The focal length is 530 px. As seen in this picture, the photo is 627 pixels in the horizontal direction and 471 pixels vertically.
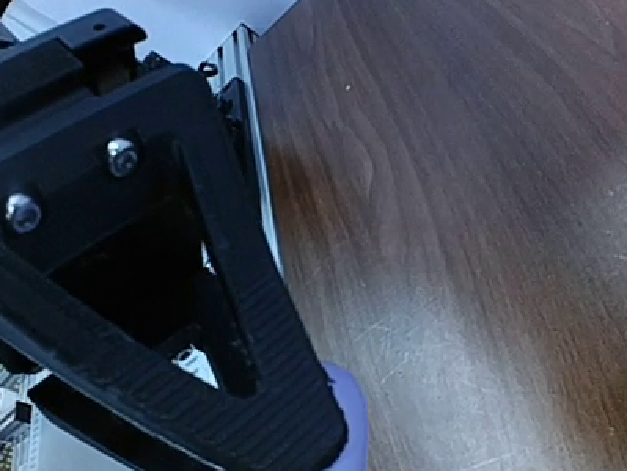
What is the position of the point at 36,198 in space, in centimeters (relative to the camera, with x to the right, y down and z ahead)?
(-4.7, -0.6, 8.2)

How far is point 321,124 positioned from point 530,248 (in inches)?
8.86

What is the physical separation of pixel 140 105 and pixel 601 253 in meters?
0.223

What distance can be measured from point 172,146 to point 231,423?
0.165 ft

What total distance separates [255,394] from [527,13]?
332 millimetres

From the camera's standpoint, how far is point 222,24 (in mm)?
623

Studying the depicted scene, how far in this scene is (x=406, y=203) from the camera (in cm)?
33.5

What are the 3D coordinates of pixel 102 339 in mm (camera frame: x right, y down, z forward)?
(-31, 16, 75)

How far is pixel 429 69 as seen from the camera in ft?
1.200

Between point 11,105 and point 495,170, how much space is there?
264mm

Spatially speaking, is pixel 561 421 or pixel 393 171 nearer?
pixel 561 421

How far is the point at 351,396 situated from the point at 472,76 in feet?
0.969

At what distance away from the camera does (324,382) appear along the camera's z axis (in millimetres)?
82

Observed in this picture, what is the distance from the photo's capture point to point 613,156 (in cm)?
24.3

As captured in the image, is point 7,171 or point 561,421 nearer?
point 7,171

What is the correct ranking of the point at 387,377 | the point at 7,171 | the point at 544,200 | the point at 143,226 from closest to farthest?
the point at 7,171 < the point at 143,226 < the point at 544,200 < the point at 387,377

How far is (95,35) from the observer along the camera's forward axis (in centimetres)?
10.1

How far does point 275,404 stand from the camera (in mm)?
79

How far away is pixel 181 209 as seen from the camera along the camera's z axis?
4.16 inches

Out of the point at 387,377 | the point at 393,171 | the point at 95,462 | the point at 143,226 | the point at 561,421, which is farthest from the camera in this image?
the point at 95,462

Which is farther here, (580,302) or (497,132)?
(497,132)

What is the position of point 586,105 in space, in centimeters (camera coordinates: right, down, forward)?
(15.2, -7.0, 26.3)

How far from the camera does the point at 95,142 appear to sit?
0.088 m
